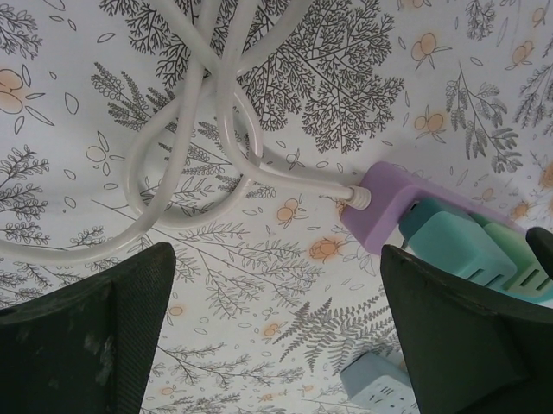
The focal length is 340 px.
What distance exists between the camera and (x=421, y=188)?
0.613 ft

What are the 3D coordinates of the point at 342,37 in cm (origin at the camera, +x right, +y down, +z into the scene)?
(3.4, -8.3, 16.3)

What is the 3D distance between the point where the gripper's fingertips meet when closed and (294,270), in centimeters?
9.2

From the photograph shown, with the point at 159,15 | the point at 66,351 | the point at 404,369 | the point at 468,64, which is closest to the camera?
the point at 66,351

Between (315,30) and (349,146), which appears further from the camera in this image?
(349,146)

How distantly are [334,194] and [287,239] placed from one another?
0.045 meters

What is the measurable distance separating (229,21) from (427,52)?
0.107m

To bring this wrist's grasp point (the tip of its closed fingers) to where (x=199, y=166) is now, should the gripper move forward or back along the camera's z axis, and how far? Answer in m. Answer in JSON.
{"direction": "forward", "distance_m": 0.027}

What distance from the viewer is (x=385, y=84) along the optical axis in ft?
0.600

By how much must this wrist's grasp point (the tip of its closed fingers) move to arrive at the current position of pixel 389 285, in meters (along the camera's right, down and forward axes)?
(0.046, 0.013, -0.013)

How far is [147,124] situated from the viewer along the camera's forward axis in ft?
0.507

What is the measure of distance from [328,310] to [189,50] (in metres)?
0.213

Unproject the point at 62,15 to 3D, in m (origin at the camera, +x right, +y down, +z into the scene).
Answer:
(-0.081, -0.074, 0.128)

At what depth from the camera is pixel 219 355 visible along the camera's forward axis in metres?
0.262

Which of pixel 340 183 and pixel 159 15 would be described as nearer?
pixel 159 15

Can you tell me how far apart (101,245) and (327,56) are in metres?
0.143

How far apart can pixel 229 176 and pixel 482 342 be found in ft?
0.454

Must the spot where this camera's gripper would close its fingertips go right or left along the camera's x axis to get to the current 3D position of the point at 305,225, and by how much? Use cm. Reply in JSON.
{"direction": "right", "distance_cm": 1.9}

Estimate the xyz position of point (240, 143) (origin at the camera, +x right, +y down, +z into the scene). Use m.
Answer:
(-0.017, -0.033, 0.176)

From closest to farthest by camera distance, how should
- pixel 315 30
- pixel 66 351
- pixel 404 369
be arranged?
pixel 66 351
pixel 315 30
pixel 404 369

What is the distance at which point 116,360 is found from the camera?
97 mm

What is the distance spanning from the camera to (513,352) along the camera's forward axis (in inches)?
2.54

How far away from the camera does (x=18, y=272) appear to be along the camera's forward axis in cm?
17.8

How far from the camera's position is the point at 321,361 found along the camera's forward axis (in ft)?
1.015

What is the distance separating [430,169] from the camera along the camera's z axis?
0.225m

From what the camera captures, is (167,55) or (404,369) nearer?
(167,55)

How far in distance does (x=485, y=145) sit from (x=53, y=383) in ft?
0.850
